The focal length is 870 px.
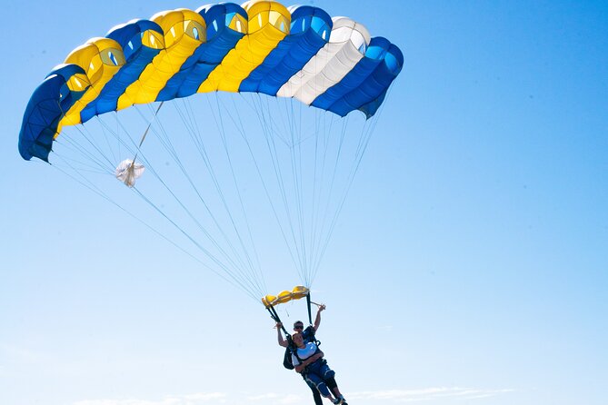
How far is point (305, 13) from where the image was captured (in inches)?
690

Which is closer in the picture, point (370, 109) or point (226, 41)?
point (226, 41)

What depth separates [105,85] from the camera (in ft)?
55.7

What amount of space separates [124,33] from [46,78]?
5.35 ft

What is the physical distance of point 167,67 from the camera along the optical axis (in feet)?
57.3

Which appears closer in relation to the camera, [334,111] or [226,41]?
[226,41]

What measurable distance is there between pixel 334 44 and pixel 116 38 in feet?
16.2

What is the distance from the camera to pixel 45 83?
50.3 ft

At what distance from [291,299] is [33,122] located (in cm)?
596

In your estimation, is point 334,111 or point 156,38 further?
point 334,111

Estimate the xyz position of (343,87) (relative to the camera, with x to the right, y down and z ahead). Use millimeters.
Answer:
(920, -2645, 20016)

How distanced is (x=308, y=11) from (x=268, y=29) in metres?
0.93

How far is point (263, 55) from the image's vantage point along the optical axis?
1828cm

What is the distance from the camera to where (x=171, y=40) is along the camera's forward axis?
1650cm

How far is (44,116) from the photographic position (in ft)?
51.8

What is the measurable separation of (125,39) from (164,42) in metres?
0.76

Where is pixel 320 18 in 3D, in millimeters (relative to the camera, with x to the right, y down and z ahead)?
(332, -3739, 17672)

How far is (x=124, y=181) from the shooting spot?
1833 cm

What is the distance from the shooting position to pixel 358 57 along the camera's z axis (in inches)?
749

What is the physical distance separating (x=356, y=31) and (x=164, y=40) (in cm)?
447

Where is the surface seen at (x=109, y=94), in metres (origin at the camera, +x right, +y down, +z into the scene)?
(-3.94, -2.18, 17.62)
